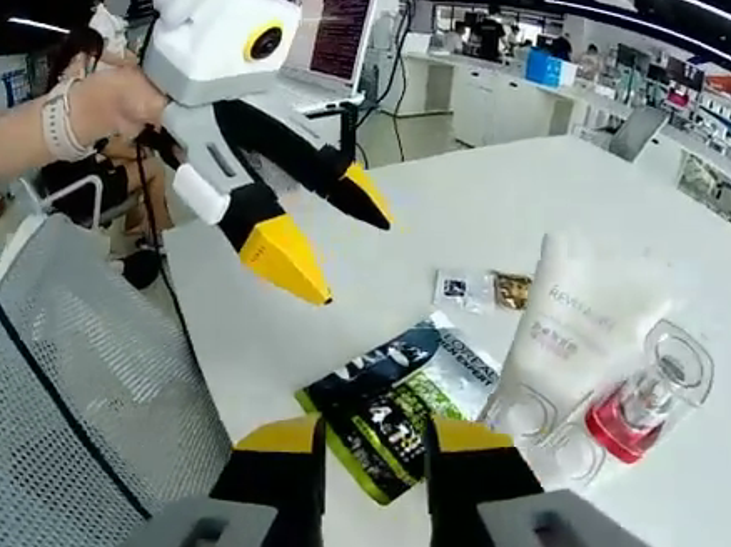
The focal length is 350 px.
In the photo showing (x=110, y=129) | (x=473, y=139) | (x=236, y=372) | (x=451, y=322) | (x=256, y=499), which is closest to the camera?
(x=256, y=499)

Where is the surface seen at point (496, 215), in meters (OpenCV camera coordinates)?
(0.193, -0.084, 0.491)

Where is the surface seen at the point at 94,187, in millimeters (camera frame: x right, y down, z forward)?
(-1059, -319, 1039)

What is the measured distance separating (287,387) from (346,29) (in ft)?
1.77

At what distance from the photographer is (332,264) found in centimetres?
39.5

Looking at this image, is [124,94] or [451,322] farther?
[451,322]

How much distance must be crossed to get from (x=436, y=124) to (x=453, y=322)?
11.211 feet

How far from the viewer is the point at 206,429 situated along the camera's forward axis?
0.23 metres

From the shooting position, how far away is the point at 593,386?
0.12 meters

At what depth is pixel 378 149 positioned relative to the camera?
2.65m

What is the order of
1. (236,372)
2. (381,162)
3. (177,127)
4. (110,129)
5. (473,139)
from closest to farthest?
1. (177,127)
2. (110,129)
3. (236,372)
4. (381,162)
5. (473,139)

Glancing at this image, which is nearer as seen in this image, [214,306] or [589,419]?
[589,419]

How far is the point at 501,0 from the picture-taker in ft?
12.77

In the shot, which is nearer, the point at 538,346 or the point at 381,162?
the point at 538,346

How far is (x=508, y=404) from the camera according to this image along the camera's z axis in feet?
0.44

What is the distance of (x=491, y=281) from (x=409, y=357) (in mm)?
148

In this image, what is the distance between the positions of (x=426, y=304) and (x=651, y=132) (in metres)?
1.89

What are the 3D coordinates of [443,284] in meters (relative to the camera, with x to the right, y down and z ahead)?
(0.083, 0.012, 0.371)

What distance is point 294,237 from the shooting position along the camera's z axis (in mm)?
159

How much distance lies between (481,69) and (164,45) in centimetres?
291.3

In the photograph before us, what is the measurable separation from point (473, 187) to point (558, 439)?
1.664 feet

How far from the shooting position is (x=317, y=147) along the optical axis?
21.2cm

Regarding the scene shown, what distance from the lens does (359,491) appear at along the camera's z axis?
0.670ft
